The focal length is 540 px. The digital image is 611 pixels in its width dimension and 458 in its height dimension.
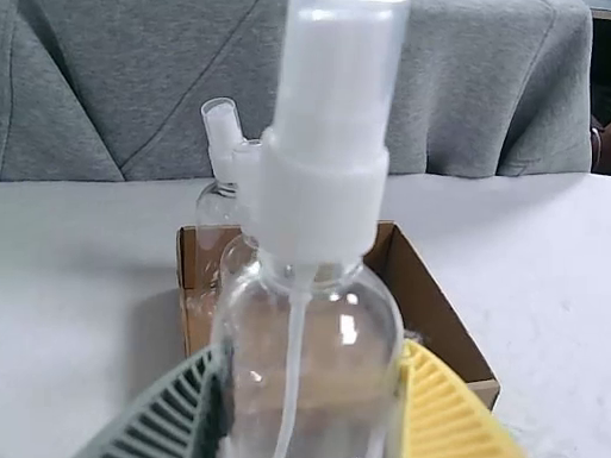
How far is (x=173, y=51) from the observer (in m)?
0.381

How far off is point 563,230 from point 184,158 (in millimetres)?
367

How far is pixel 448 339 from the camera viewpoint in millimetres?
313

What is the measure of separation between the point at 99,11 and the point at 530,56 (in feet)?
1.054

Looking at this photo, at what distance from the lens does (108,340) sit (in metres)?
0.351

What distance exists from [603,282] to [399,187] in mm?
199

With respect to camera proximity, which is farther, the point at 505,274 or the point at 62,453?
the point at 505,274

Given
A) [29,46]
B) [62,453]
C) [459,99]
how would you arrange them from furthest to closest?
[459,99], [29,46], [62,453]

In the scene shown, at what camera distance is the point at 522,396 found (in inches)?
13.67

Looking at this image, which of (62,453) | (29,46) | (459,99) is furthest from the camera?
(459,99)

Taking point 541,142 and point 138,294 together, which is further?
point 541,142

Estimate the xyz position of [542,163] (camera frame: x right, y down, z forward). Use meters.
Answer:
(0.230, -0.063, 0.528)

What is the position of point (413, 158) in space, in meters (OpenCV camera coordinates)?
(0.101, -0.065, 0.502)

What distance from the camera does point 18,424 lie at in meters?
0.292

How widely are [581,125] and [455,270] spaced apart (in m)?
0.190

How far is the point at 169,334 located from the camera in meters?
0.363

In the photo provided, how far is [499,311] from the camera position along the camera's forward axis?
0.419 meters

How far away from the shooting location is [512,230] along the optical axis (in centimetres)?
51.8

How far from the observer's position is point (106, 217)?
459 millimetres

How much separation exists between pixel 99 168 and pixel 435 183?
32.4 cm

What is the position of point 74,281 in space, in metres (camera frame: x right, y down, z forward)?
(-0.170, 0.039, 0.394)

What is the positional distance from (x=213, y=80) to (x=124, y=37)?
6.8cm
